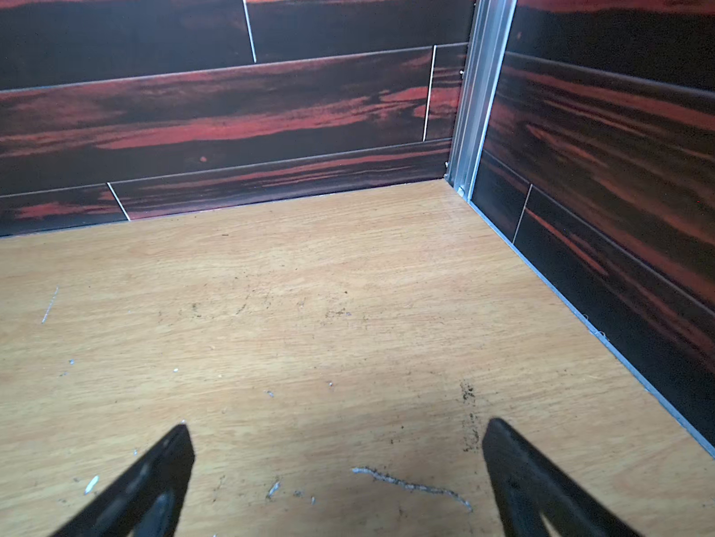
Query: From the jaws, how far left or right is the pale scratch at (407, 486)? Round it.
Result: Right 4 cm.
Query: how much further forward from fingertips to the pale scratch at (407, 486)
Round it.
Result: About 4 cm.
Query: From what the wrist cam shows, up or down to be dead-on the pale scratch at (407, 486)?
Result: Down.
